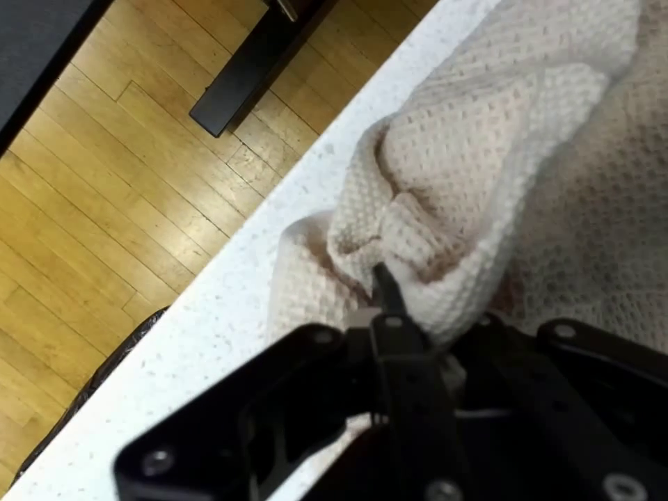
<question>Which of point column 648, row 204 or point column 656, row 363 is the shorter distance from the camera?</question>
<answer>Point column 656, row 363</answer>
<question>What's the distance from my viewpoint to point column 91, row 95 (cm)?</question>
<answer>101.6 centimeters</answer>
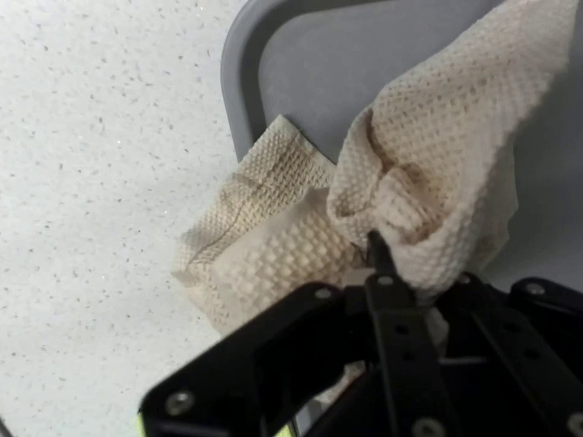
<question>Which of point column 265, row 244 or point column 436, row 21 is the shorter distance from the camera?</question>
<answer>Point column 265, row 244</answer>
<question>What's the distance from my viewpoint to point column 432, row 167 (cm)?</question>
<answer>14.6 centimeters</answer>
